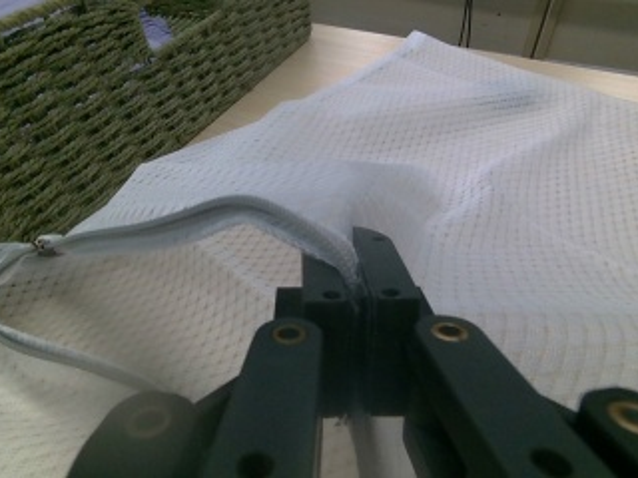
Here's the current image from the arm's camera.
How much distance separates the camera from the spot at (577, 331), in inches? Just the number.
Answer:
6.9
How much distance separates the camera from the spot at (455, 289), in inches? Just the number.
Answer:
8.0
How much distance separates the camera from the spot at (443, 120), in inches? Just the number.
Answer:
12.7
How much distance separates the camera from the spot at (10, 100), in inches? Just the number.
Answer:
8.6
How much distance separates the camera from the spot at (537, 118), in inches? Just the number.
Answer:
12.8
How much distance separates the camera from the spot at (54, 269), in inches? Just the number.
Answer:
8.0
